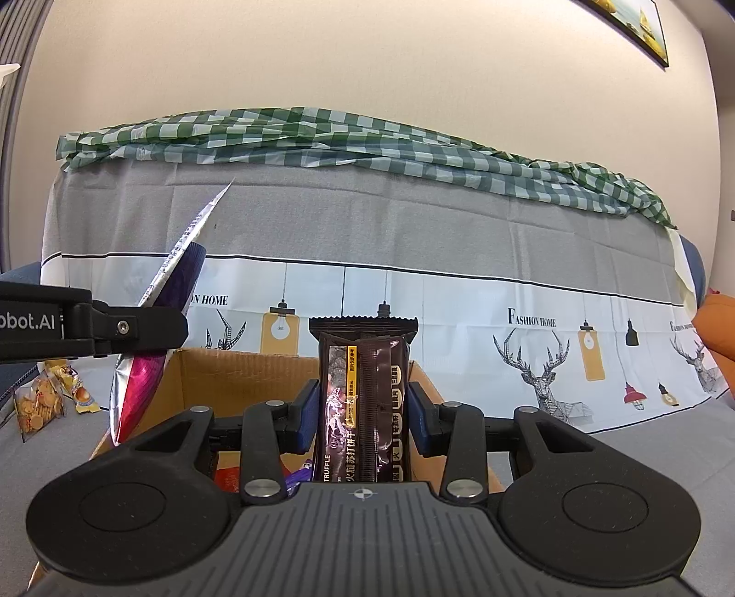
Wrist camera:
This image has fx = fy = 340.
Input: the point at [372, 155] further than 0.4 m from cam
True or false?
Output: true
Input: Which sits closer to the camera, the point at [109, 274] or the point at [397, 574], in this frame?
Output: the point at [397, 574]
Input: what depth is the point at [340, 233] at
Answer in m.
Output: 0.571 m
Input: From the camera, how far is the point at [643, 171], in m?
Output: 0.828 m
Input: Work out how far the point at [115, 297] is from the camera's viewpoint. Answer in m.
Output: 0.497 m
